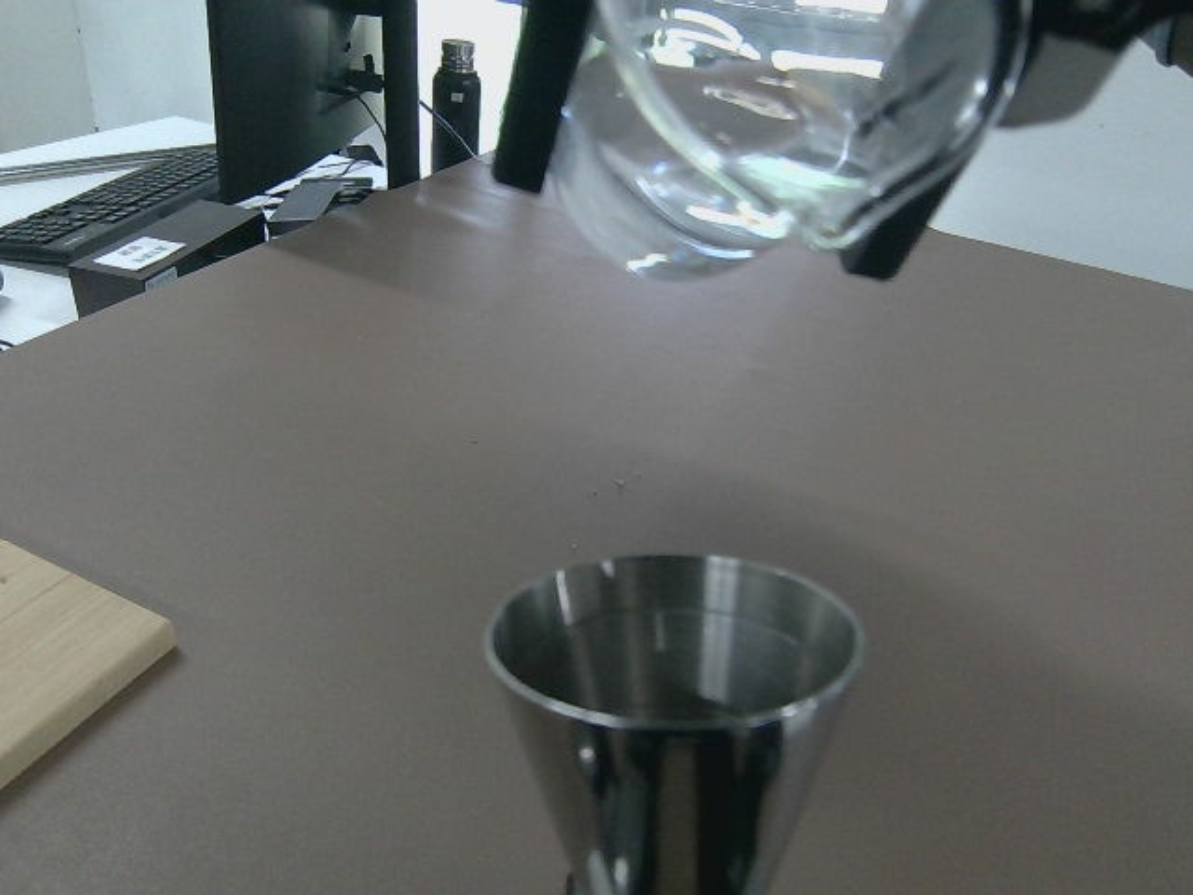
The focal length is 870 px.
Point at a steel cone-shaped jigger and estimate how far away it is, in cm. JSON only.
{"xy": [671, 692], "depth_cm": 14.3}
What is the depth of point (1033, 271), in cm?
105.3
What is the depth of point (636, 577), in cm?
14.1
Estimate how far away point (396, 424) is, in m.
0.603
